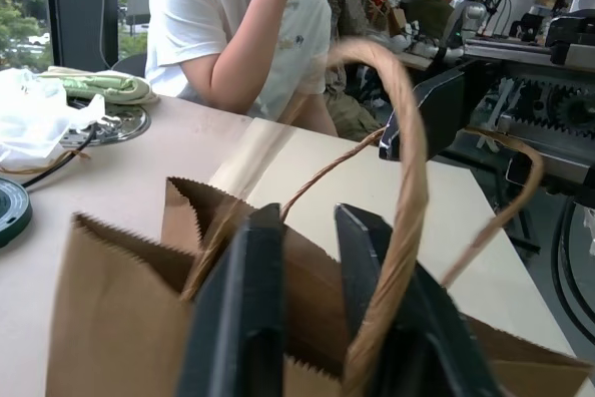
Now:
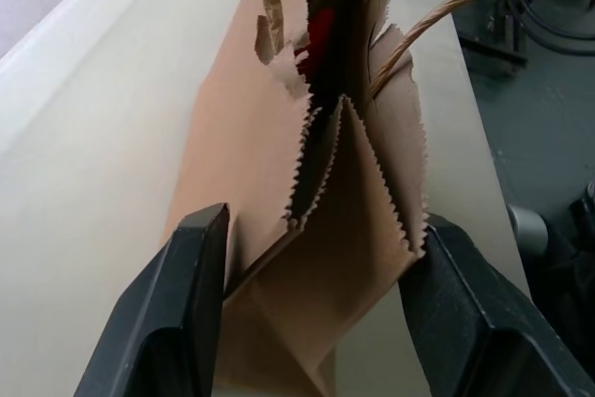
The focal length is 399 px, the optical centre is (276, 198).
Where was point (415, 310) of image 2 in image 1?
on the gripper
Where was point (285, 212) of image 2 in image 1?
moved
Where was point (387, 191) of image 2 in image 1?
moved
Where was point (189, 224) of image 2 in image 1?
on the gripper
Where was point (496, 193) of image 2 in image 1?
out of view
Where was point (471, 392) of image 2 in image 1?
on the gripper
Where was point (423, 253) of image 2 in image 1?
on the gripper
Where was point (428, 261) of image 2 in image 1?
on the gripper
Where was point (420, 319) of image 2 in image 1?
on the gripper
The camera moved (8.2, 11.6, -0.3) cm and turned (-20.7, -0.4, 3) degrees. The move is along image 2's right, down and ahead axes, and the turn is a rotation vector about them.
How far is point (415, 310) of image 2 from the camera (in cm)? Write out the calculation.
Match in image 1: it moves with the camera, so can't triangulate
Estimated depth ≈ 7.6 cm
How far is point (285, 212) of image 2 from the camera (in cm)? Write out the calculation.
Match in image 1: it moved, so can't triangulate
Estimated depth ≈ 7.2 cm
